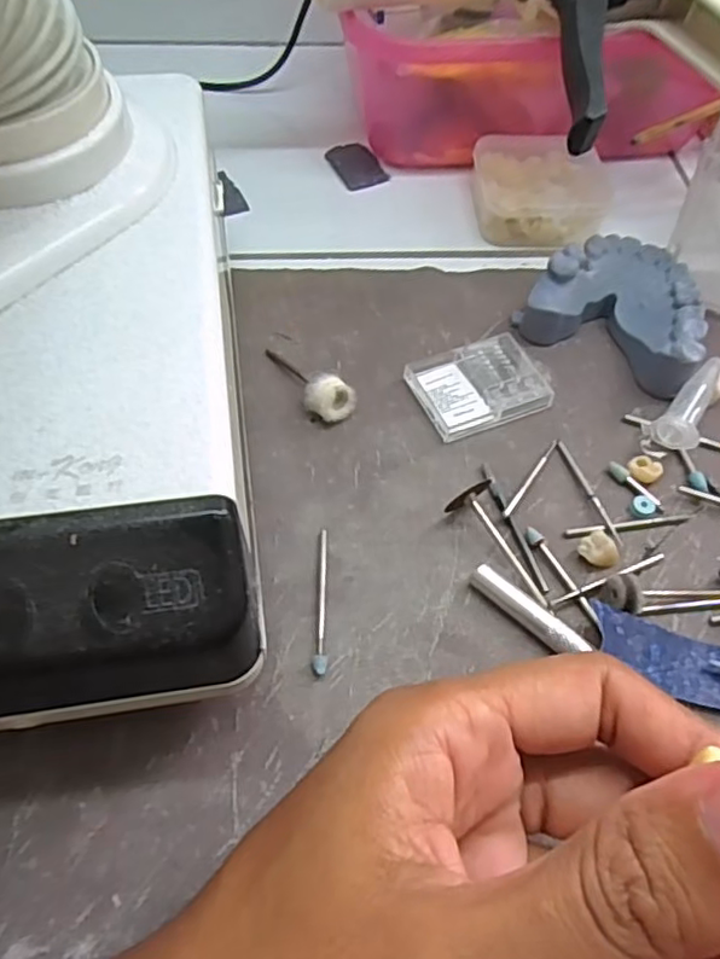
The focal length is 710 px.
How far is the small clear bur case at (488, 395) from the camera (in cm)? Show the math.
Edges: (420, 407), (540, 365)
Physical span ~ 4.6 cm
Apparent span = sqrt((540 - 420)**2 + (407 - 365)**2) = 127 px
Depth = focal length * physical span / apparent span = 710 * 4.6 / 127 = 25.7 cm
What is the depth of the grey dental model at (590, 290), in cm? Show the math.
Edges: (537, 279), (706, 353)
Physical span ~ 7.1 cm
Apparent span = sqrt((706 - 537)**2 + (353 - 279)**2) = 184 px
Depth = focal length * physical span / apparent span = 710 * 7.1 / 184 = 27.4 cm
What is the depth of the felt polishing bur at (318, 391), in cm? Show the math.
Edges: (268, 348), (349, 417)
Physical span ~ 3.8 cm
Apparent span = sqrt((349 - 268)**2 + (417 - 348)**2) = 106 px
Depth = focal length * physical span / apparent span = 710 * 3.8 / 106 = 25.5 cm
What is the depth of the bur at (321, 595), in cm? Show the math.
Edges: (319, 533), (318, 678)
Physical span ~ 4.3 cm
Apparent span = sqrt((319 - 318)**2 + (678 - 533)**2) = 145 px
Depth = focal length * physical span / apparent span = 710 * 4.3 / 145 = 21.1 cm
